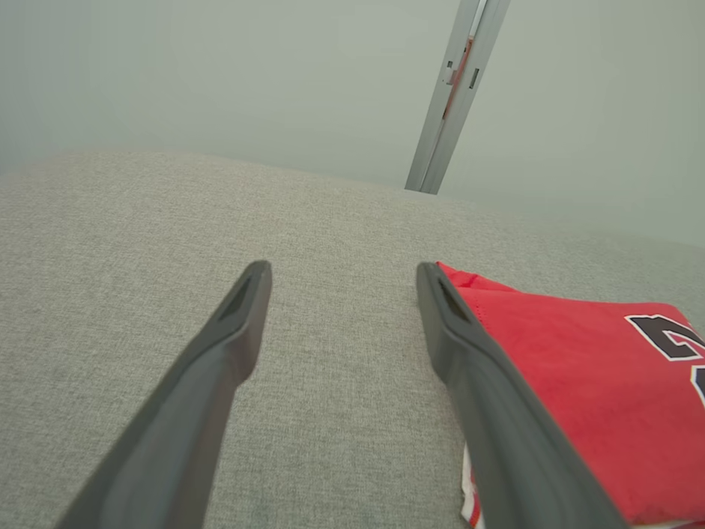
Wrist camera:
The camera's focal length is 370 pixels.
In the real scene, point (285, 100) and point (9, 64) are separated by 54.8 cm, point to point.
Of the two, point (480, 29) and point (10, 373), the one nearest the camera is point (10, 373).
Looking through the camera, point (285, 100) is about 68.8 cm away.
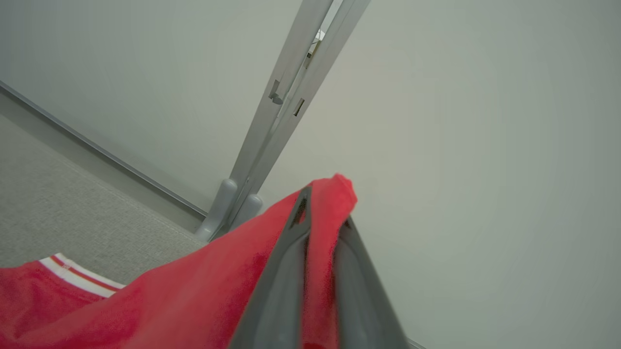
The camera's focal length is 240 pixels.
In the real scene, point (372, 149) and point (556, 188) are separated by 32.3 cm, point to point.
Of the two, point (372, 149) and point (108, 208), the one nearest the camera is point (108, 208).
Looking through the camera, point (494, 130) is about 37.7 cm away.
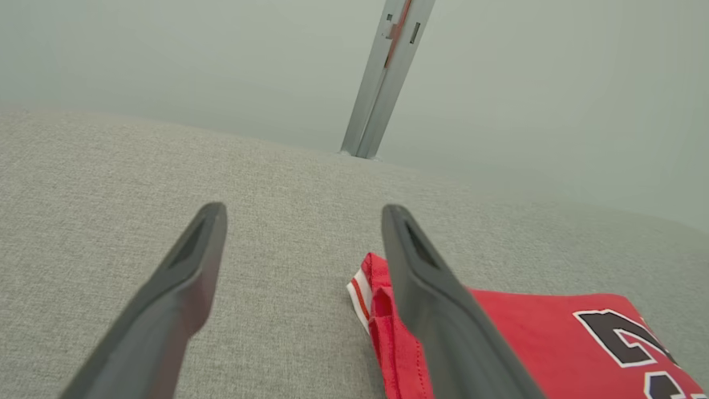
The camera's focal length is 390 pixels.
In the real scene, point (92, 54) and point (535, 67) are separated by 80.4 cm, point to point.
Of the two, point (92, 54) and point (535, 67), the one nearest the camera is point (92, 54).
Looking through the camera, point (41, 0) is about 56.1 cm away.
